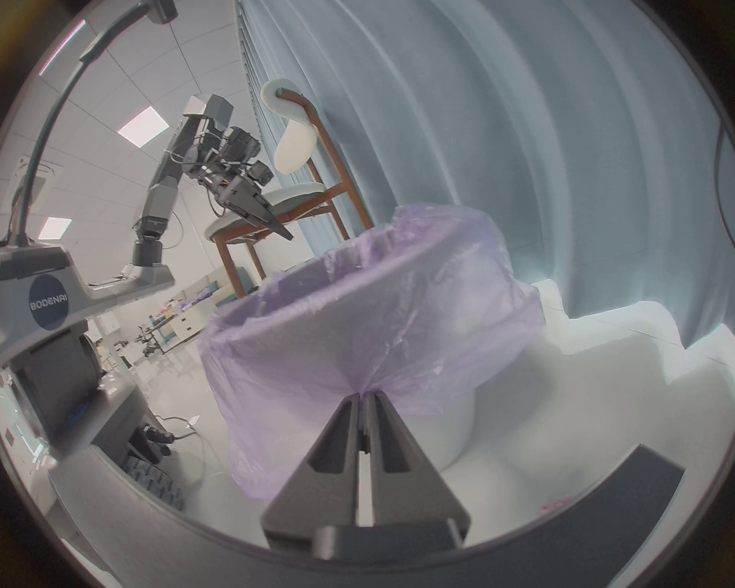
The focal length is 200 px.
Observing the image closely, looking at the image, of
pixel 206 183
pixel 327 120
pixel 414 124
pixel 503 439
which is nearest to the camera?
pixel 503 439

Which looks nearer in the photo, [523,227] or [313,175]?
[523,227]

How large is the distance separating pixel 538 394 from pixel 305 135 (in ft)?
2.815

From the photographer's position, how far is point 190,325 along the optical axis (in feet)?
6.650

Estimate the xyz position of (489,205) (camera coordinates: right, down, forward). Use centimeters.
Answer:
(22.7, -16.2, 31.4)

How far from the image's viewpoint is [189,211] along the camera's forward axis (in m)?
2.772

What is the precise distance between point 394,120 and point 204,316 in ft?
9.615

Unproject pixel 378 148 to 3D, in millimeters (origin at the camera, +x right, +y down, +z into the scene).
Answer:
(32, -377, 446)

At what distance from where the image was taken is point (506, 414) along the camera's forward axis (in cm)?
18.9

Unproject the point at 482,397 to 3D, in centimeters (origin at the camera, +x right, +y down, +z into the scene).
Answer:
(15.8, 14.2, 22.9)

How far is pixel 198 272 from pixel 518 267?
4472mm

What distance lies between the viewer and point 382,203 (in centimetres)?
52.8

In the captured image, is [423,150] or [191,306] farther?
[191,306]

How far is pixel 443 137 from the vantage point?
0.295 m

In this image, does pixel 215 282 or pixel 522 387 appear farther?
pixel 215 282

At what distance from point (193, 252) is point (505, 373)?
4515 mm

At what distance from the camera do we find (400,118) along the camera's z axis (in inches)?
14.93

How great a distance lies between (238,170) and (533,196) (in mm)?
549

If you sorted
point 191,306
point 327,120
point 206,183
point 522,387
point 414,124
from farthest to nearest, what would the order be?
point 191,306
point 327,120
point 414,124
point 206,183
point 522,387

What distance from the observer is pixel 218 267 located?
125.99 inches

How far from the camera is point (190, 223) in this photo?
9.305 ft

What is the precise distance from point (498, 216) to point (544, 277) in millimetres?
158

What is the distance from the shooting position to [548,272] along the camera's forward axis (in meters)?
0.308
